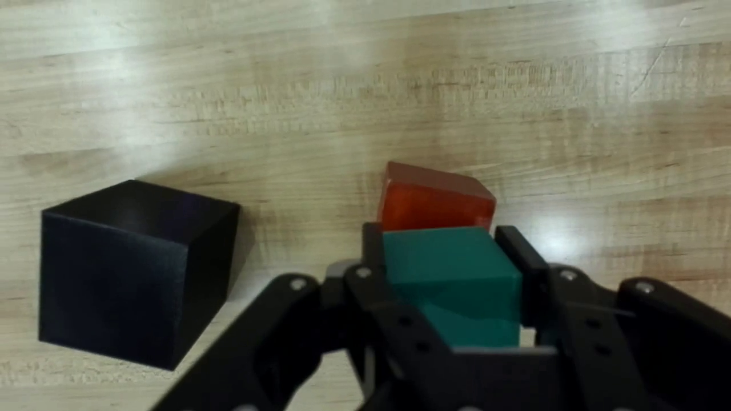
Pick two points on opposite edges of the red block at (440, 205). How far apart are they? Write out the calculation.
Real size ≈ 4.8 cm
Edge pixels: (382, 194), (492, 215)
Apparent size = √((492 - 382)² + (215 - 194)²) = 112 px
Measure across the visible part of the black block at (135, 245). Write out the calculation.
Real size ≈ 9.2 cm
Edge pixels: (111, 356), (150, 183)
Apparent size = √((150 - 111)² + (356 - 183)²) = 177 px
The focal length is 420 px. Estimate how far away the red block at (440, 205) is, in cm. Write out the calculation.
Distance from the camera = focal length · real size / apparent size = 420 · 4.8 / 112 = 18.0 cm
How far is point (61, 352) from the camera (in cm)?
28.3
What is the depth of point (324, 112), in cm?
23.0
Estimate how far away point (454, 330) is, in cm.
14.1
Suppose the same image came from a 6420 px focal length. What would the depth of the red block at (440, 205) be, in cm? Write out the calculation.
Distance from the camera = focal length · real size / apparent size = 6420 · 4.8 / 112 = 275.1 cm
